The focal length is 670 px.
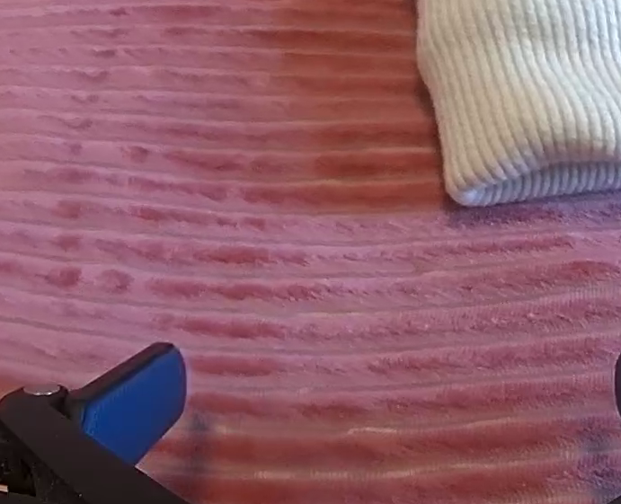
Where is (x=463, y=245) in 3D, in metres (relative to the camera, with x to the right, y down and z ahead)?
(0.047, -0.002, 0.204)

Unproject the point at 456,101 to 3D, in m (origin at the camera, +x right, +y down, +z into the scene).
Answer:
(0.045, -0.047, 0.203)

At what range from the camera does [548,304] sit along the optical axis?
19.0 cm

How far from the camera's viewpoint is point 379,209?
21.3 cm

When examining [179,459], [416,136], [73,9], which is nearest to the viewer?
[179,459]

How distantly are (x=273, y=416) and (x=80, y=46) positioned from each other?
0.558 ft

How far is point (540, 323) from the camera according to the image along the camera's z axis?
187mm

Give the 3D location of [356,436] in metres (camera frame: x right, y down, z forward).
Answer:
(0.011, 0.049, 0.173)

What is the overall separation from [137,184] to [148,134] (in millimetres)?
22

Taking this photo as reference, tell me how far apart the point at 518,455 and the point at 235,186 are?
12.0 cm

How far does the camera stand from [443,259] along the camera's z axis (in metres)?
0.202

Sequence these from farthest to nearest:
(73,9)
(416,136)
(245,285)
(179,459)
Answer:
(73,9) → (416,136) → (245,285) → (179,459)

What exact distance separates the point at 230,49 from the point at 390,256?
0.108 m

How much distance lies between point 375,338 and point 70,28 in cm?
18.2

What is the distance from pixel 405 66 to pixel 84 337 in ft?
0.498

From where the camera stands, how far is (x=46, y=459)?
0.081 meters

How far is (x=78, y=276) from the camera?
0.647 feet

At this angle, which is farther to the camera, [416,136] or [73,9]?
[73,9]

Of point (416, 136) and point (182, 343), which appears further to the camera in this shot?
point (416, 136)

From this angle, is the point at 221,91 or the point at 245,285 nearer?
the point at 245,285

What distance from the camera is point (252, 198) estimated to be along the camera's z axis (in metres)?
0.215

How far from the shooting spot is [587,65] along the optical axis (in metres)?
0.192

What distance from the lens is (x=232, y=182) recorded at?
21.9 centimetres
